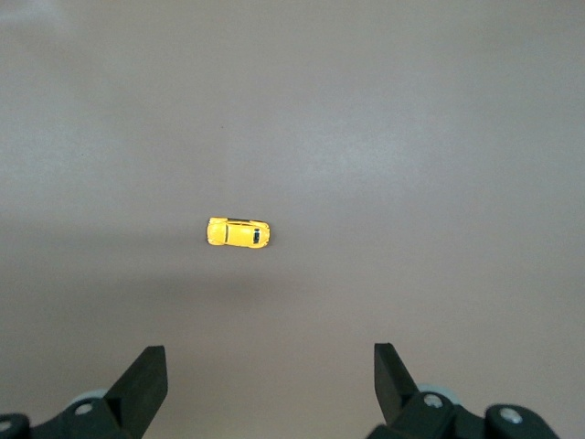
right of the claw: the yellow beetle car at x=250, y=233?
A) No
B) Yes
A
fingertips to the yellow beetle car at x=250, y=233, forward component along the approach axis only?
A) 424 mm
B) 920 mm
A
